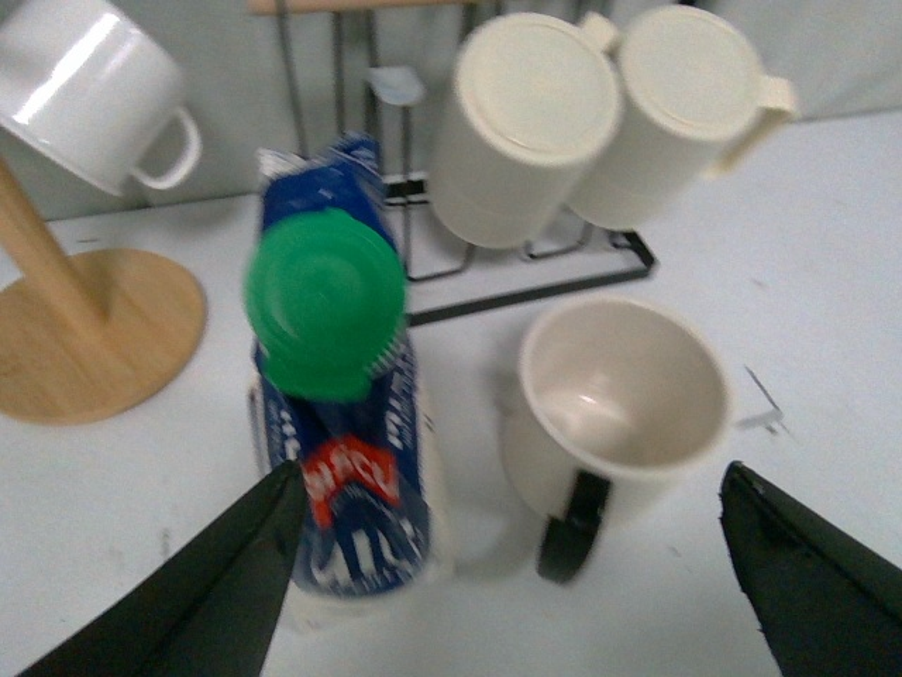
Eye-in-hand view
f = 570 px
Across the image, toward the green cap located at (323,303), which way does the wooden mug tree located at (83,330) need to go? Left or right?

Right.

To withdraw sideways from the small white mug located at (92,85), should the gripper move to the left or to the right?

Right.

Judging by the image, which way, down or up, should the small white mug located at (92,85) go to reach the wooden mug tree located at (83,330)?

Down.

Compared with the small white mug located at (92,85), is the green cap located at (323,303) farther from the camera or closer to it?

Closer.

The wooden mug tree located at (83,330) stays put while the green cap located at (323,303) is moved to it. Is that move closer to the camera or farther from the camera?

Farther.

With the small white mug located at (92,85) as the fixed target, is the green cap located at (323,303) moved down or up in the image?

Up.

